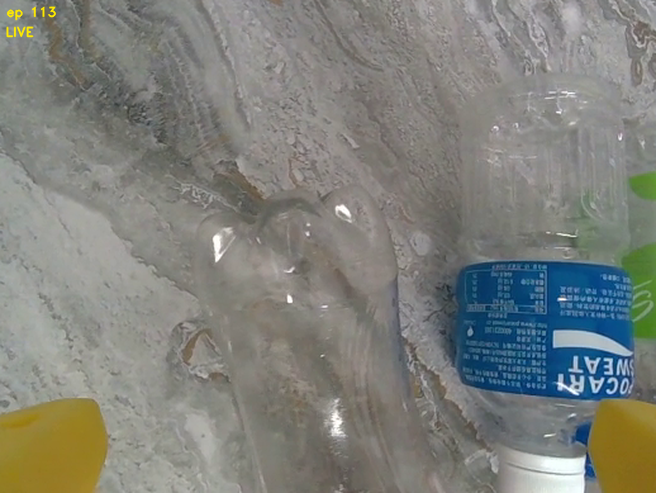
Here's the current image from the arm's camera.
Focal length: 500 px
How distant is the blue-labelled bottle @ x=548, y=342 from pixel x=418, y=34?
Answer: ~15.1 centimetres
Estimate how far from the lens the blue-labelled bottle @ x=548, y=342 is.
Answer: ~16.5 centimetres
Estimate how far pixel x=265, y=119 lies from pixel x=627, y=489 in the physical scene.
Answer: ~16.4 centimetres
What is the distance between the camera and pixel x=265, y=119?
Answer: ~19.6 centimetres
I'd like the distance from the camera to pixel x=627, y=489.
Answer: ~8.1 centimetres
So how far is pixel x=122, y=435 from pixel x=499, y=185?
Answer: ~16.4 centimetres
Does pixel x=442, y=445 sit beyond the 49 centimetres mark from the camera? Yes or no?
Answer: no
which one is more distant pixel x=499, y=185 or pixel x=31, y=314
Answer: pixel x=499, y=185
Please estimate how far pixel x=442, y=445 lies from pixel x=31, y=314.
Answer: ~16.2 centimetres
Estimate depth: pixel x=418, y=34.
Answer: ~23.1 centimetres
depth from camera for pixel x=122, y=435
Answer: ~16.2 centimetres
